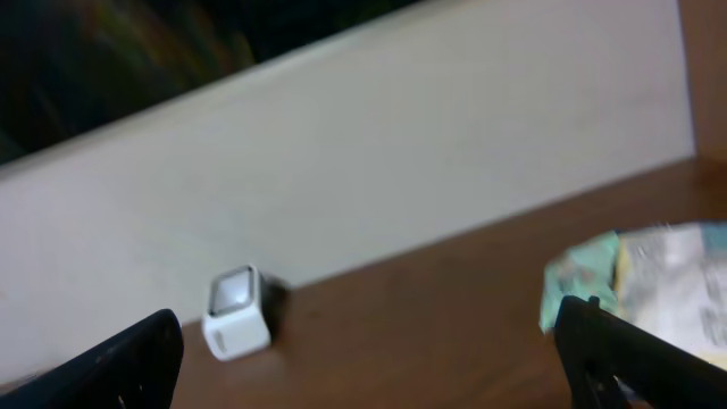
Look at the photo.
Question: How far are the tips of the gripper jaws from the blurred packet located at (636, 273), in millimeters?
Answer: approx. 396 mm

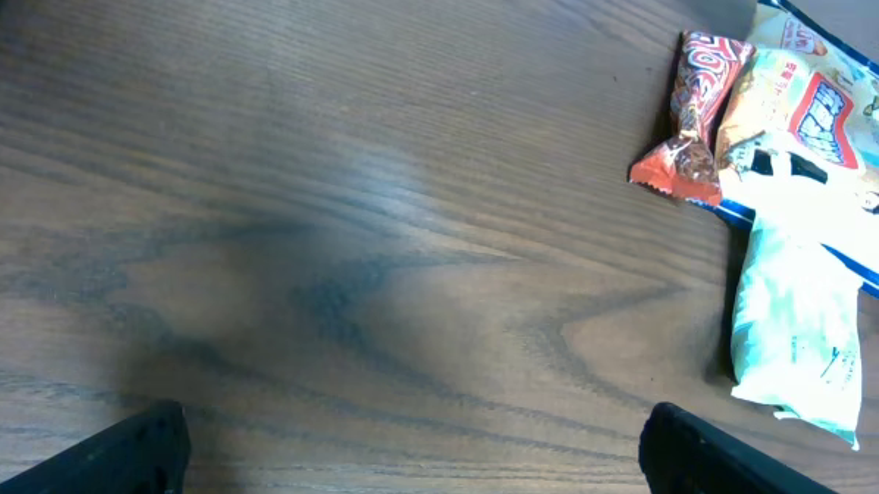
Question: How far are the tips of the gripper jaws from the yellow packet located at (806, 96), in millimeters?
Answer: approx. 402 mm

